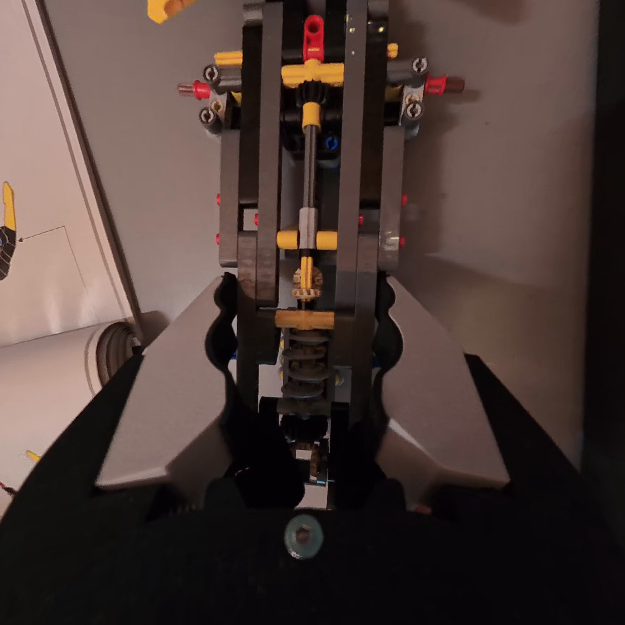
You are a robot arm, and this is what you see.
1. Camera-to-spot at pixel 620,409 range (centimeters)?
Somewhere near 14.4 cm.
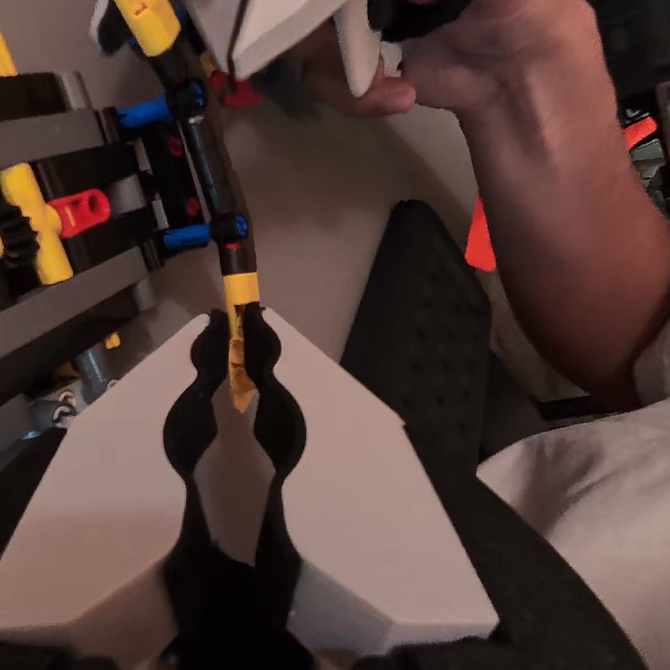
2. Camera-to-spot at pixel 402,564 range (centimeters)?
Somewhere near 7.2 cm.
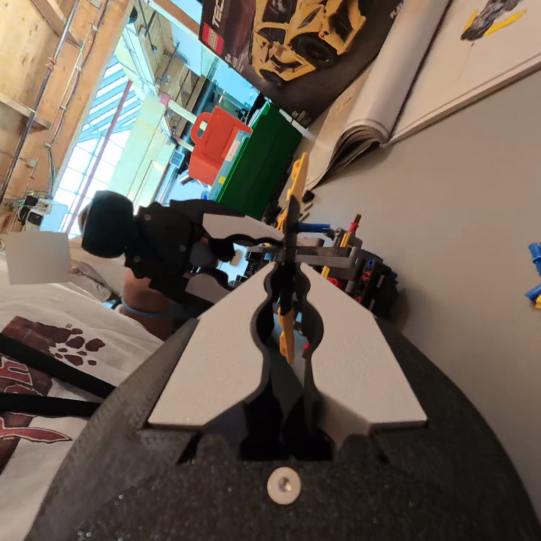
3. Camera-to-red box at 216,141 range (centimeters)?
Somewhere near 152.0 cm.
